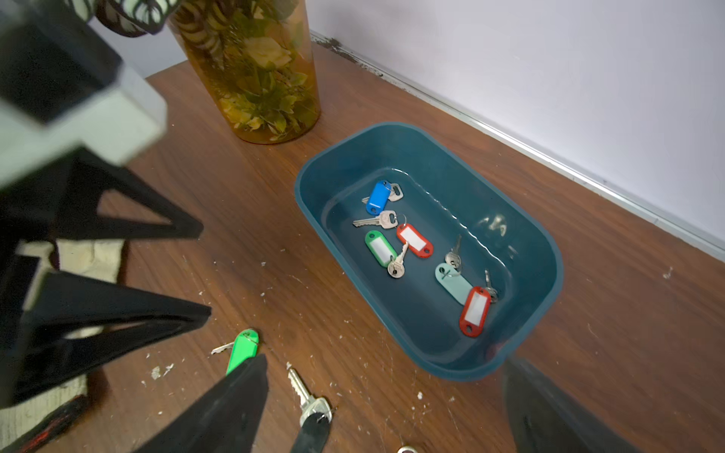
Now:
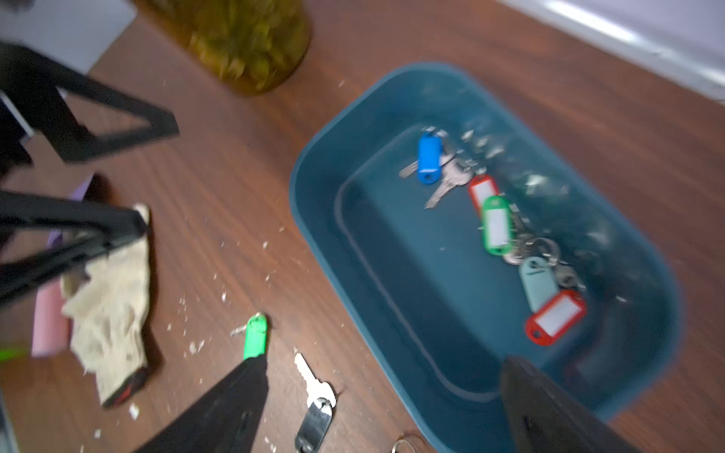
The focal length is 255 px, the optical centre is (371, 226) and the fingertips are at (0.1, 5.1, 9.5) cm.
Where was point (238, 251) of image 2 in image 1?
[232, 269]
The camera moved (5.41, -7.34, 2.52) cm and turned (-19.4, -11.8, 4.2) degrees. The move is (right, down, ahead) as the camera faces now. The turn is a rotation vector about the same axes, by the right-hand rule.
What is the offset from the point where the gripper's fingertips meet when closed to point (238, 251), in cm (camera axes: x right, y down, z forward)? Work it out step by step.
Match in image 1: (232, 269)
Lens distortion: small
With the camera's turn undone = (232, 269) rotated by (19.4, 11.8, -4.2) degrees = (295, 189)
Disparity in y = 189 − 251 = -62 px
Pixels from centre = 189 − 226 = -37 px
Depth = (focal length × move down − pixels from centre × move ahead) ÷ disparity = (255 × (-7.34) − (-37) × 2.52) ÷ (-62) = (-1871.7 − (-93.24)) ÷ (-62) = -1778.46 ÷ (-62) = 28.7 cm
Right of the camera ≈ -15.1 cm
Down from the camera ≈ 2.7 cm
From the fingertips = (right, down, depth) − fingertips = (-15.1, 2.7, 28.7) − (0.1, 5.1, 9.5) = (-15.2, -2.4, 19.2) cm
Would the fingertips close on that exact spot? no
